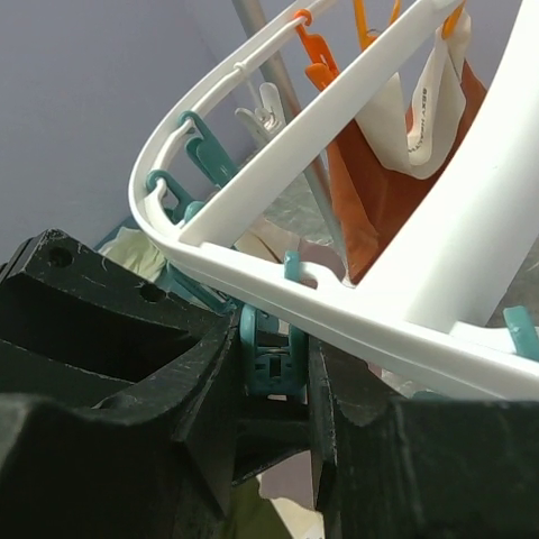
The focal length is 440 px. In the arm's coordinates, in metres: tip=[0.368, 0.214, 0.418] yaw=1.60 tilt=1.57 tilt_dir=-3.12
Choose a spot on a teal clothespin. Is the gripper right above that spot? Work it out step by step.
Teal clothespin: at (277, 362)
Where the gripper would land: (275, 322)
Offset right in the image ≈ 0.004 m
Offset up in the image ≈ -0.020 m
Image right, in the arm's axes = (cos(yaw), sin(yaw)) = (cos(1.60), sin(1.60)) = (-0.029, 1.000)
Image up, in the arm's axes = (-sin(yaw), cos(yaw)) = (-1.000, -0.029)
Move = offset right × image right + offset up × image up = 0.004 × (-0.029, 1.000) + (-0.020) × (-1.000, -0.029) = (0.020, 0.005) m
Target = tip + move = (0.368, 0.214) + (0.020, 0.005) = (0.388, 0.219) m
Distance to move = √(0.020² + 0.005²) = 0.021 m
Lined up (within 0.02 m)? 0.021 ≥ 0.02, so no
